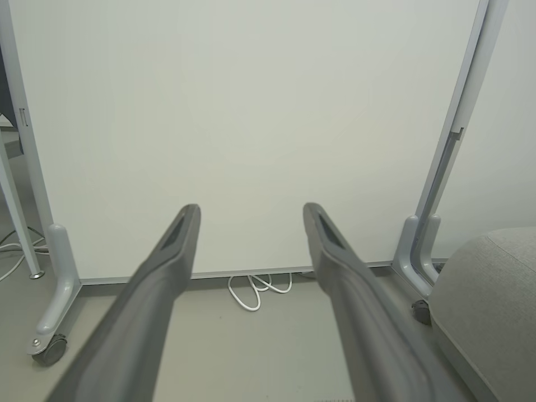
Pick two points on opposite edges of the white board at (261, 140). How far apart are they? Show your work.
Real size ≈ 96.1 cm
Edge pixels: (36, 140), (436, 140)
Apparent size = 436 - 36 = 400 px
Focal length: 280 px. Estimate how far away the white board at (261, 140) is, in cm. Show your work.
Depth = focal length · real size / apparent size = 280 · 96.1 / 400 = 67.3 cm
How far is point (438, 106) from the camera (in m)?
0.69
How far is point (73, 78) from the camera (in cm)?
53.7
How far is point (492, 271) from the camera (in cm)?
50.0
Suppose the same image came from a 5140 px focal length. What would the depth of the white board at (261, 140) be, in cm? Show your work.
Depth = focal length · real size / apparent size = 5140 · 96.1 / 400 = 1234.9 cm
